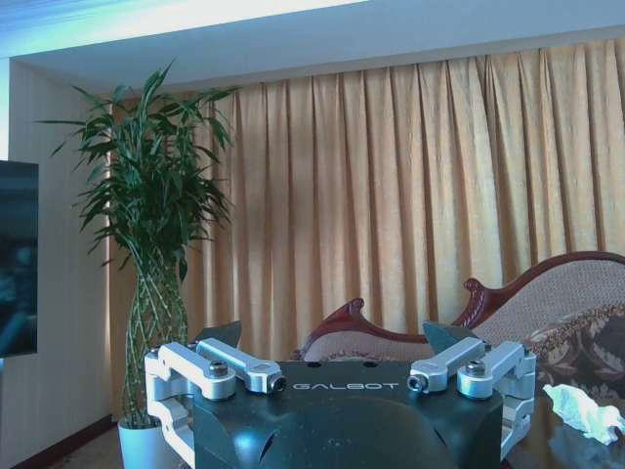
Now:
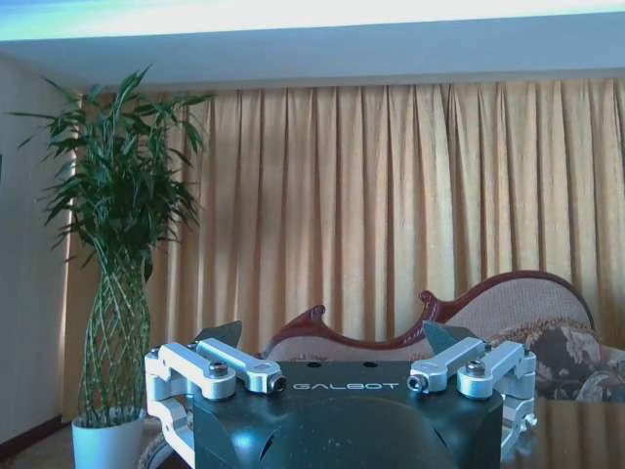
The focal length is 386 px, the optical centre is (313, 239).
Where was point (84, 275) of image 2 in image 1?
[124, 277]
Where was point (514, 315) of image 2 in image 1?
[573, 301]
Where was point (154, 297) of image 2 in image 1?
[191, 297]
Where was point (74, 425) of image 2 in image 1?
[120, 426]
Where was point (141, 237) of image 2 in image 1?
[173, 238]
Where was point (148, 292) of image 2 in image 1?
[184, 292]
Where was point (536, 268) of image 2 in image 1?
[595, 248]
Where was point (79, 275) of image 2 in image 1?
[119, 277]
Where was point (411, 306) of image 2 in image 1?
[456, 295]
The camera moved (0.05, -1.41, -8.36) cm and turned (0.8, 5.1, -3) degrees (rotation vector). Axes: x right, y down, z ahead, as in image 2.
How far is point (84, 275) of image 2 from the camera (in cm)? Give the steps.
Same point in image 1: (124, 277)
Lens distortion: small
With the camera's turn undone = (124, 277) rotated by (-0.8, -5.1, 3) degrees = (77, 273)
Disparity in x = 77 − 84 = -7 px, too small to triangulate
Estimated depth ≈ 266.2 cm
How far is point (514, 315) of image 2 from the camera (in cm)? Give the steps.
Same point in image 1: (573, 301)
Lens distortion: small
With the camera's turn undone = (573, 301) rotated by (-0.8, -5.1, 3) degrees = (523, 315)
Disparity in x = 523 − 514 = 9 px, too small to triangulate
Estimated depth ≈ 184.2 cm
